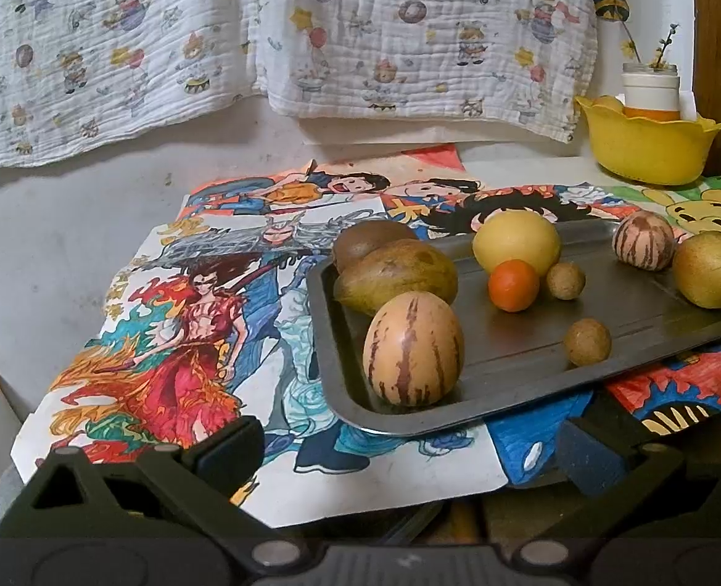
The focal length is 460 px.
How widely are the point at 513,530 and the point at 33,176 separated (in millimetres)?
764

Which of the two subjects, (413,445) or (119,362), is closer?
(413,445)

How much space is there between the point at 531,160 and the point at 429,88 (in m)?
0.192

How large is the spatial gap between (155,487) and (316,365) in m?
0.189

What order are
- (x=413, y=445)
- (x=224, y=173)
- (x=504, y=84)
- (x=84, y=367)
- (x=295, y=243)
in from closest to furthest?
(x=413, y=445) → (x=84, y=367) → (x=295, y=243) → (x=504, y=84) → (x=224, y=173)

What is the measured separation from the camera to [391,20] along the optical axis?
1.676ft

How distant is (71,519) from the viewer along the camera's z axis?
5.7 centimetres

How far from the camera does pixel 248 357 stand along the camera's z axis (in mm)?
281

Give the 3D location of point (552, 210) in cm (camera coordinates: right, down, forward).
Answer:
(20.0, -8.9, 44.5)

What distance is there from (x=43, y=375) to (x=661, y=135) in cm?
110.0

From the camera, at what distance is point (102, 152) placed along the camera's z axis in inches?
22.48

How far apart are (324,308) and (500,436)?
14.0 centimetres

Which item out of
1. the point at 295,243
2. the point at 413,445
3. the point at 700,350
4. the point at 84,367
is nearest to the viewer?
the point at 413,445

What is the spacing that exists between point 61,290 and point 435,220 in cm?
63.4

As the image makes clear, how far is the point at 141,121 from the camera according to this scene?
1.784ft

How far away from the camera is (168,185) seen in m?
0.612

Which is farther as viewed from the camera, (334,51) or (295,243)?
(334,51)

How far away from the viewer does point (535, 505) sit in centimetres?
16.7

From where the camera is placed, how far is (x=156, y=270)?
0.364 metres

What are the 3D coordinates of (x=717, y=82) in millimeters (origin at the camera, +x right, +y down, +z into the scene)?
(514, -322, 466)

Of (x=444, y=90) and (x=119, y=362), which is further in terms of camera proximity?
(x=444, y=90)

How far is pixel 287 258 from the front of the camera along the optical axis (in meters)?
0.379

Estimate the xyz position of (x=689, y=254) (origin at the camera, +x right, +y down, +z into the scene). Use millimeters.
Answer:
(217, -28, 246)
